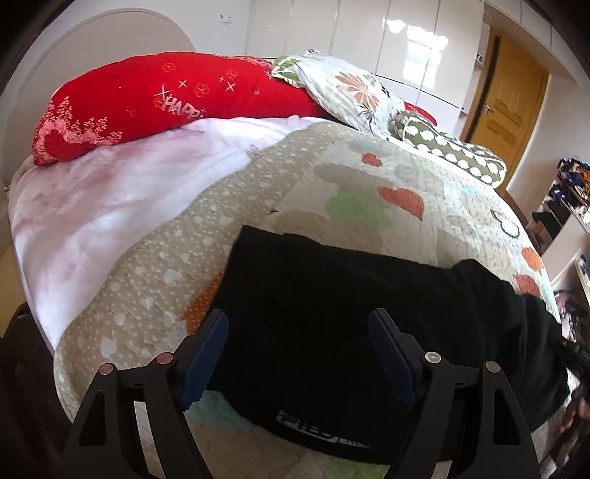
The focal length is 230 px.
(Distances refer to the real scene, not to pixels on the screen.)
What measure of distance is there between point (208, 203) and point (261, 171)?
4.73 inches

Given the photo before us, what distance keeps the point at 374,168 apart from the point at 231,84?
452 mm

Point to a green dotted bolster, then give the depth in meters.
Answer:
(453, 155), 0.603 meters

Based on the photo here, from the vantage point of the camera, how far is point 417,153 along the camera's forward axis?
1.916 feet

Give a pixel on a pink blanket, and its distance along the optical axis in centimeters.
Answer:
(110, 199), 30.3 centimeters

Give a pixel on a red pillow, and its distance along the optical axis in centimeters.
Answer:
(155,99), 41.2 centimeters

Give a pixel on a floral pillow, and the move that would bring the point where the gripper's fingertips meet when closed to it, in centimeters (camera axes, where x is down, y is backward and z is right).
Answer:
[346,88], offset (-55.6, -43.2, 15.3)

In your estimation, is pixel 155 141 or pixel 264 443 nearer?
pixel 264 443

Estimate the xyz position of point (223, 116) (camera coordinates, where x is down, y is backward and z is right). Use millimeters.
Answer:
(-405, -553, -210)

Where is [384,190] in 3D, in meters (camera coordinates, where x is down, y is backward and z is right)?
(-0.121, -0.385, 0.157)

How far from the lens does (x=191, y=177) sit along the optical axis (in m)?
0.346

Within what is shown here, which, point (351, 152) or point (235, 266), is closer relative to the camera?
point (235, 266)

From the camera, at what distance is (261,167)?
0.377 metres

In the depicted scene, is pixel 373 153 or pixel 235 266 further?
pixel 373 153

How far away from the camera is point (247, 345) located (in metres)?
0.165

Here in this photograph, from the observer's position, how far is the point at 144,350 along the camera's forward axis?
160 millimetres

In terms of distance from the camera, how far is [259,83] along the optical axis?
0.520 metres

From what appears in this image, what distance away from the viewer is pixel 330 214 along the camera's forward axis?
31.9cm

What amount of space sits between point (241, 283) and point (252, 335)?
0.052 meters

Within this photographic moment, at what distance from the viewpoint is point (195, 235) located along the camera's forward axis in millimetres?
255

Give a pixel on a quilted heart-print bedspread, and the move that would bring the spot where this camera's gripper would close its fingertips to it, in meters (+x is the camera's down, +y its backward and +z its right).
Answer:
[295, 177], offset (-0.169, -0.240, -0.003)
